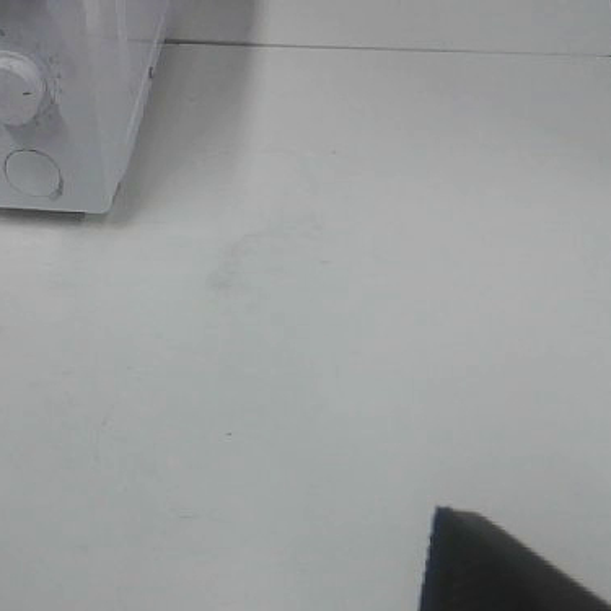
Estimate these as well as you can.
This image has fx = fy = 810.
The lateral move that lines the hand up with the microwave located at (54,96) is 7.0 centimeters left.
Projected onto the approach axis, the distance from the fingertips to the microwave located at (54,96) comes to 38.3 centimeters.
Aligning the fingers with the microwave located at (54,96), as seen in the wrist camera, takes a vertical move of 4.7 centimeters up.
